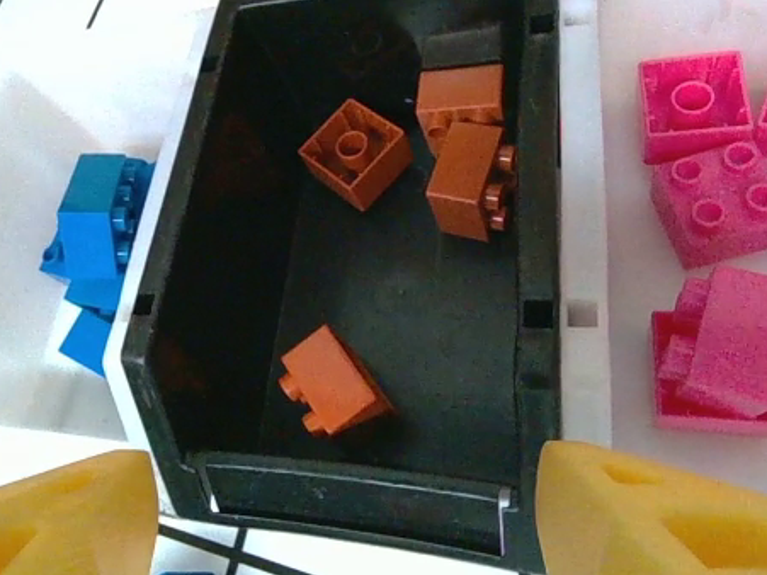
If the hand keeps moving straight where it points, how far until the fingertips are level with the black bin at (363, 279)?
approx. 16.1 cm
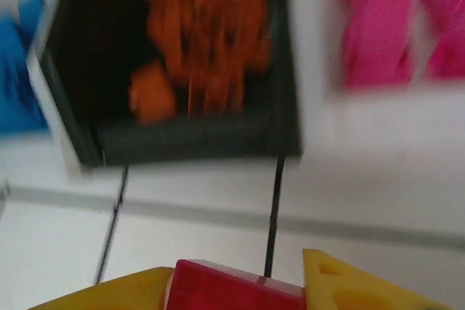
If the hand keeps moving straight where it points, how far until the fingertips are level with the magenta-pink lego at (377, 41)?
approx. 8.6 cm
